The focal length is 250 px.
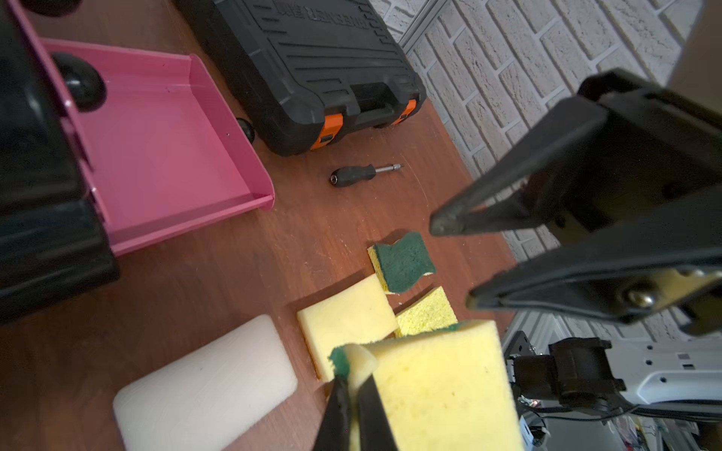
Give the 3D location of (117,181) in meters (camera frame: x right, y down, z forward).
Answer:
(-0.213, -0.043, 0.227)

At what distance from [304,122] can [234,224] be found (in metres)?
0.131

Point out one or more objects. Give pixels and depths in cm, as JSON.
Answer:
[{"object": "sponge", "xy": [440, 382], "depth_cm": 11.8}, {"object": "screwdriver bit holder", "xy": [363, 173], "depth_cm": 39.4}]

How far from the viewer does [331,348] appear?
0.854ft

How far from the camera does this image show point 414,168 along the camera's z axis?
520mm

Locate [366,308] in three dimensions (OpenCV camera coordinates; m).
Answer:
(0.013, 0.085, 0.304)

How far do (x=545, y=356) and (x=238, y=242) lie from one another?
472mm

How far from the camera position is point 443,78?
69.8cm

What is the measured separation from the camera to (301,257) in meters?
0.304

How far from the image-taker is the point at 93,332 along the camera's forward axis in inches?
7.33

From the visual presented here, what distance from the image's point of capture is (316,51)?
0.336m

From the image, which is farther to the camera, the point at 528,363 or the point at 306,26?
the point at 528,363

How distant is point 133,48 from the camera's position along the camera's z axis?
279 millimetres

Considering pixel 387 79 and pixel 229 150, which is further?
pixel 387 79

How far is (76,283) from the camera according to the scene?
15.5 cm

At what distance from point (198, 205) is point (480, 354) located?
272mm

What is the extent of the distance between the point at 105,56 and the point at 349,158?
11.36 inches

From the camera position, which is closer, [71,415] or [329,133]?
[71,415]
